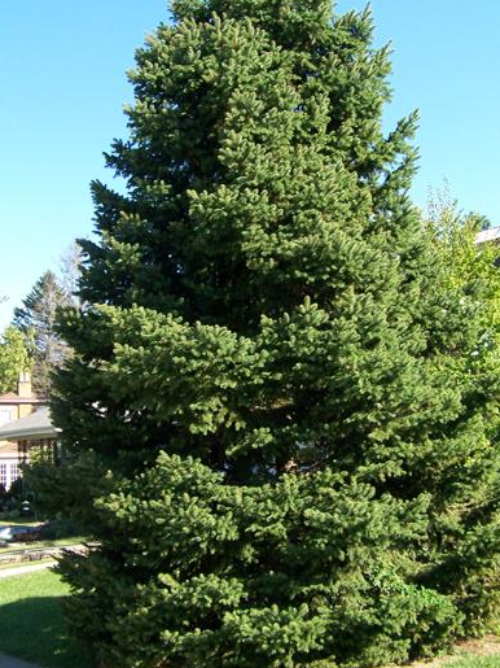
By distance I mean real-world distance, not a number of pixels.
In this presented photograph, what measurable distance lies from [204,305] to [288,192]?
1602mm

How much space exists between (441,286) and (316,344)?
3.06 metres

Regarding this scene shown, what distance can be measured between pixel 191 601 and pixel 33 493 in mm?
2461

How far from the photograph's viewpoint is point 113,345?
9.10 metres

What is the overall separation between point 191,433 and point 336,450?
1565 millimetres

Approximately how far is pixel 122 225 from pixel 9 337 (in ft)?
221

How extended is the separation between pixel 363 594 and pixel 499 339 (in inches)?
258

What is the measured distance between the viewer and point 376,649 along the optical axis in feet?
27.6

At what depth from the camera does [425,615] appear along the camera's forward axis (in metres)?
8.74

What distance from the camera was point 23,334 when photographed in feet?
260

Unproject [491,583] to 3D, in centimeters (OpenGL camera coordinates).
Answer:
(266, -274, -930)

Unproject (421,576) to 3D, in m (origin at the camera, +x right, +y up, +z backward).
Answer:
(1.88, -2.65, -9.23)

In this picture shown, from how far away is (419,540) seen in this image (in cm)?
938

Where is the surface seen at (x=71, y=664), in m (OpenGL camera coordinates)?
(-2.13, -3.94, -10.04)

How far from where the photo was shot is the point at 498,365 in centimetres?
1366

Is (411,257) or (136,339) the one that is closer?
(136,339)

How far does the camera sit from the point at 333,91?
1013 cm

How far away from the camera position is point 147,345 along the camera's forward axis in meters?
8.55

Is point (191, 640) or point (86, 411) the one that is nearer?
point (191, 640)

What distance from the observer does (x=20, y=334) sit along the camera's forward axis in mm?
73863
